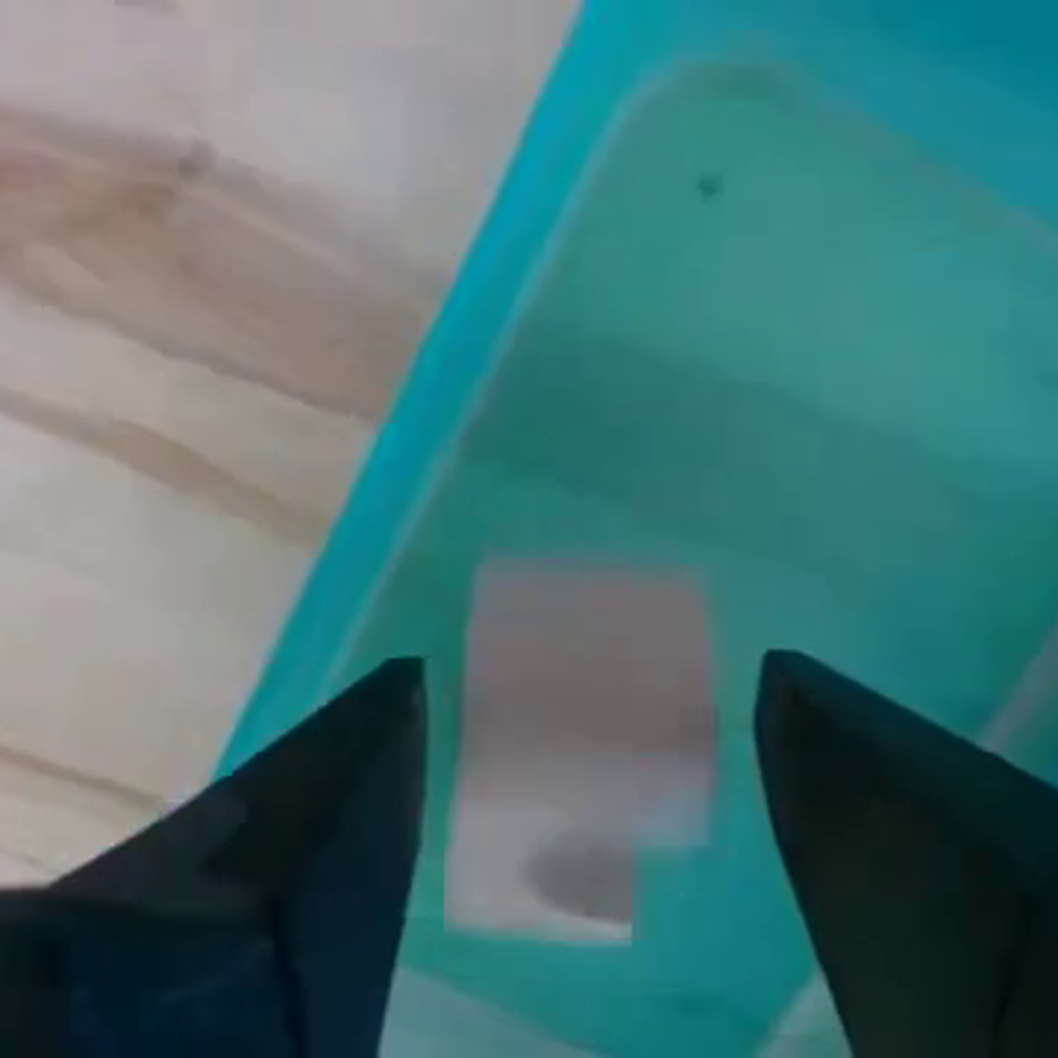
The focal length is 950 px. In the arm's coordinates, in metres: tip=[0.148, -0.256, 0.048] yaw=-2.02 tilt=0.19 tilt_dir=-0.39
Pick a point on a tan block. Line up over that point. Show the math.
Tan block: pixel (580, 747)
Where the gripper would land: (592, 697)
Offset right in the picture ≈ -0.002 m
Offset up in the picture ≈ -0.003 m
Picture right, in the arm's axes = (cos(yaw), sin(yaw)) = (cos(-2.02), sin(-2.02)) = (-0.434, -0.901)
Picture up, in the arm's axes = (-sin(yaw), cos(yaw)) = (0.901, -0.434)
Move = offset right × picture right + offset up × picture up = -0.002 × (-0.434, -0.901) + (-0.003) × (0.901, -0.434) = (-0.002, 0.003) m
New position = tip + move = (0.148, -0.256) + (-0.002, 0.003) = (0.146, -0.253) m
Length of the move = √((-0.002)² + 0.003²) = 0.004 m
Lined up before moving (within 0.02 m)? 0.004 < 0.02, so yes
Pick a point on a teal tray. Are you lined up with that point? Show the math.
Teal tray: pixel (933, 386)
Where the gripper would land: (592, 697)
Offset right in the picture ≈ 0.060 m
Offset up in the picture ≈ 0.035 m
Picture right, in the arm's axes = (cos(yaw), sin(yaw)) = (cos(-2.02), sin(-2.02)) = (-0.434, -0.901)
Picture up, in the arm's axes = (-sin(yaw), cos(yaw)) = (0.901, -0.434)
Move = offset right × picture right + offset up × picture up = 0.060 × (-0.434, -0.901) + 0.035 × (0.901, -0.434) = (0.005, -0.069) m
New position = tip + move = (0.148, -0.256) + (0.005, -0.069) = (0.153, -0.325) m
Length of the move = √(0.005² + (-0.069)²) = 0.069 m
Lined up (within 0.02 m)? 0.069 ≥ 0.02, so no
